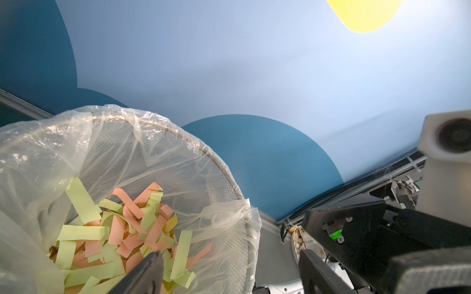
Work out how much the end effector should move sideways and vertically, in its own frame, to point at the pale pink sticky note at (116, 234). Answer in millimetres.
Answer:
To center the pale pink sticky note at (116, 234) on the tool axis, the gripper moves 183 mm to the left and 133 mm down.
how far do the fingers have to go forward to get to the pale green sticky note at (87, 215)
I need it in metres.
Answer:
Projected onto the approach axis, the distance from the fingertips to the pale green sticky note at (87, 215) comes to 0.105 m.
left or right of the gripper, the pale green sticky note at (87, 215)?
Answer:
To grasp the pale green sticky note at (87, 215), the jaws have to slide left.
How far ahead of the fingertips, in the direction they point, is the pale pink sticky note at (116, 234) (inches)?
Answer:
Measured along the approach axis, the fingertips are short of the pale pink sticky note at (116, 234) by 4.6 in.
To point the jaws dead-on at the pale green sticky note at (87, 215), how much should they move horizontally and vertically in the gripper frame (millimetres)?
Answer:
In the end effector's frame, pointing the fingers straight at the pale green sticky note at (87, 215) calls for a shift of 201 mm to the left and 83 mm down.
